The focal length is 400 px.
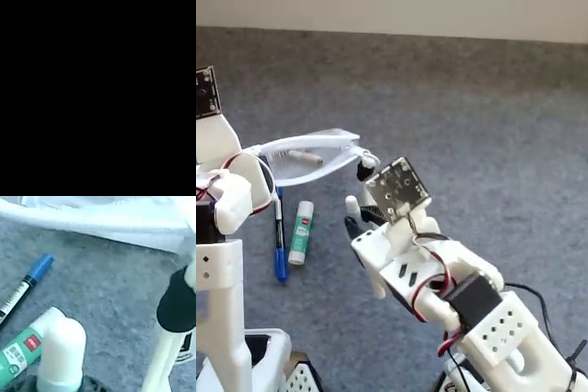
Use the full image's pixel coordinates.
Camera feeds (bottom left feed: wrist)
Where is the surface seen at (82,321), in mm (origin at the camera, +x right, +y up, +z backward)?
(-11, -20, -292)

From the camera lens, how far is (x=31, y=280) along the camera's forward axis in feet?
1.00

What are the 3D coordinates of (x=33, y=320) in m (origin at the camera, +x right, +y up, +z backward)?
(-0.047, -0.019, -0.292)

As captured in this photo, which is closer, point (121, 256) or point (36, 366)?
point (36, 366)

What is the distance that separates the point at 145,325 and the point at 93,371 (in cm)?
5.1

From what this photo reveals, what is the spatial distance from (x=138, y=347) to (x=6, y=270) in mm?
121

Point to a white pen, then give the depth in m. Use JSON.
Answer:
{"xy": [62, 349], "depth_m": 0.110}

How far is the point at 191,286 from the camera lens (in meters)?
0.14

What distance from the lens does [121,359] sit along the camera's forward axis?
0.908ft

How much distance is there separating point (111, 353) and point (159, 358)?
11.5cm

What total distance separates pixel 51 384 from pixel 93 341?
16.9cm

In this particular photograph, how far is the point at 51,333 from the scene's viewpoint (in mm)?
111

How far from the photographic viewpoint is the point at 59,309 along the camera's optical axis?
0.978ft

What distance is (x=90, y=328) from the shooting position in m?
0.29

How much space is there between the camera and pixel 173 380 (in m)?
0.27

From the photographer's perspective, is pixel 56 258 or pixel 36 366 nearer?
pixel 36 366

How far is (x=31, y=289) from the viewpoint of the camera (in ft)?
1.00
